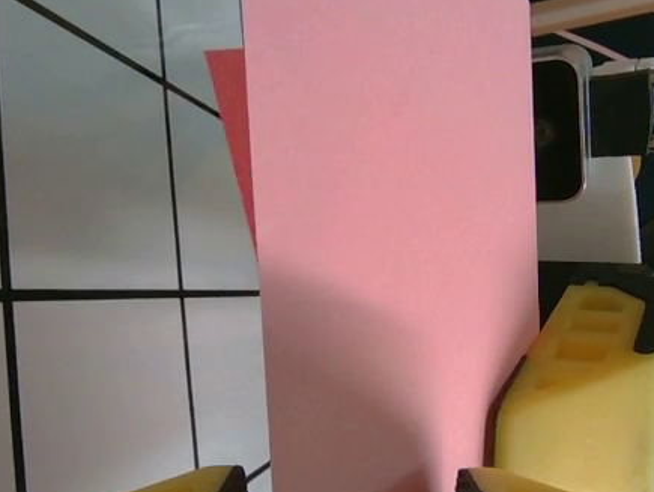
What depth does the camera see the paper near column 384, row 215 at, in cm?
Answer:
9.2 cm.
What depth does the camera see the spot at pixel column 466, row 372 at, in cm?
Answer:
10.7 cm.
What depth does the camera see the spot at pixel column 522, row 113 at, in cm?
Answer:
12.6 cm.
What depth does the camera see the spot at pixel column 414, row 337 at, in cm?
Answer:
9.6 cm.
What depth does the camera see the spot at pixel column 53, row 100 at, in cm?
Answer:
21.4 cm.
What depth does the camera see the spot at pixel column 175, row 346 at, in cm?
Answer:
26.5 cm.
